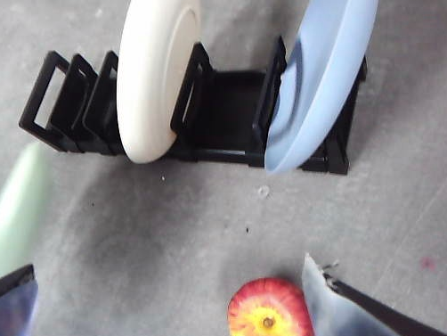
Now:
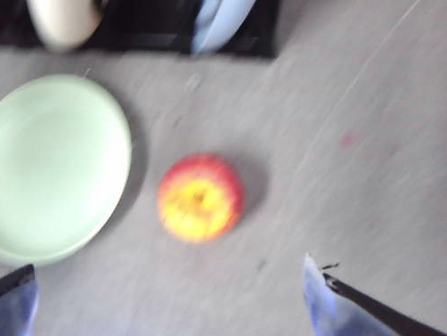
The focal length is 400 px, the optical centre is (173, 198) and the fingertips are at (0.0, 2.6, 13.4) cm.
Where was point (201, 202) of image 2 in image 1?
[271, 326]
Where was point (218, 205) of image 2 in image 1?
[288, 335]
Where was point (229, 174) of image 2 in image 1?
[298, 305]
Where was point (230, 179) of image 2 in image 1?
[300, 310]
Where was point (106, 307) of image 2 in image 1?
out of view
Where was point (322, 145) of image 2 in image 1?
[400, 267]
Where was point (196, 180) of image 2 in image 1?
[265, 306]
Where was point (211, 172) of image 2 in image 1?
[281, 300]
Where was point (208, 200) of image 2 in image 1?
[279, 326]
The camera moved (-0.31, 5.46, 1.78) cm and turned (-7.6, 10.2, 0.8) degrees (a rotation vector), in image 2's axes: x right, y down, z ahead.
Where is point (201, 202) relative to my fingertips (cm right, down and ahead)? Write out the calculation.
Match in image 1: (271, 326)
Lens distortion: small
Without the rotation = (271, 326) rotated by (7.6, -10.2, -0.8) degrees = (197, 266)
Disparity in y = 266 − 202 = 64 px
Pixels from centre = 266 − 198 = 68 px
Depth = (focal length × move down − pixels from centre × move ahead) / disparity = (400 × 5.46 − 68 × 1.78) / 64 = (2184 − 121.04) / 64 = 2062.96 / 64 = 32.2 cm
Right of the camera = (x − centre x) × depth / focal length = (201 − 173) × 32.2 / 400 = 2.3 cm
Down from the camera = (y − centre y) × depth / focal length = (202 − 198) × 32.2 / 400 = 0.3 cm
From the fingertips = (right, down, depth) − fingertips = (2.3, 0.3, 32.2) − (0.0, 2.6, 13.4) = (2.3, -2.3, 18.8) cm
Would the fingertips close on that exact spot? no
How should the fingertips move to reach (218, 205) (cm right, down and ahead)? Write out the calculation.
Match in image 1: (288, 335)
Lens distortion: small
Without the rotation = (288, 335) rotated by (7.6, -10.2, -0.8) degrees = (213, 273)
Disparity in y = 273 − 205 = 68 px
Pixels from centre = 273 − 198 = 75 px
Depth = (focal length × move down − pixels from centre × move ahead) / disparity = (400 × 5.46 − 75 × 1.78) / 68 = (2184 − 133.5) / 68 = 2050.5 / 68 = 30.2 cm
Right of the camera = (x − centre x) × depth / focal length = (218 − 173) × 30.2 / 400 = 3.4 cm
Down from the camera = (y − centre y) × depth / focal length = (205 − 198) × 30.2 / 400 = 0.5 cm
From the fingertips = (right, down, depth) − fingertips = (3.4, 0.5, 30.2) − (0.0, 2.6, 13.4) = (3.4, -2.1, 16.8) cm
Would the fingertips close on that exact spot? no
